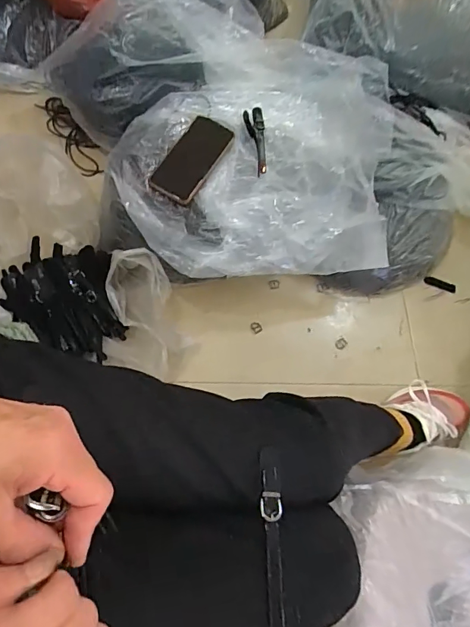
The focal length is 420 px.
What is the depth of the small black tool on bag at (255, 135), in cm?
73.7
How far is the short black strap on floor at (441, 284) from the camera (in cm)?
85.2
